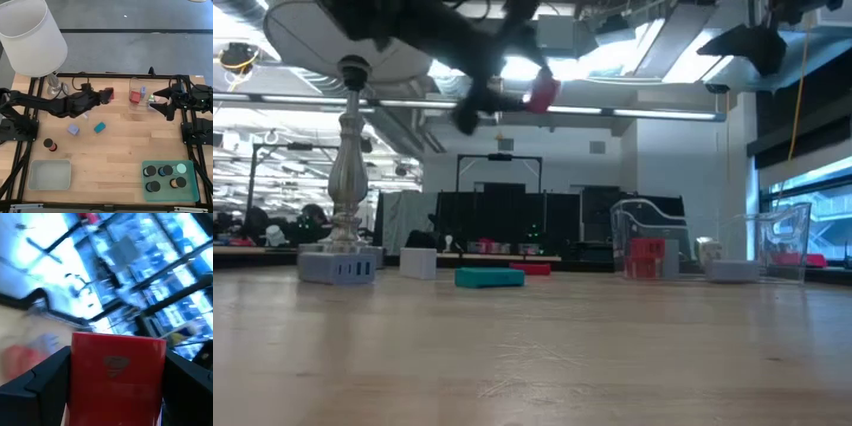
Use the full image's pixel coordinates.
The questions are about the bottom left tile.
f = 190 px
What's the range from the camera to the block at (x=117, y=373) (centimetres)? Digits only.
8.7
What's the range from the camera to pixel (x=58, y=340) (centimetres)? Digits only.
51.4
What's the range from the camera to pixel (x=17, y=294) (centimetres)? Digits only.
180.7
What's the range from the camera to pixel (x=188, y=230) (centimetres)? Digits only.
325.5
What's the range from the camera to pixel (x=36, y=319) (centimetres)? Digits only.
47.4
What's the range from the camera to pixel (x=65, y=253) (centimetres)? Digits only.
336.0
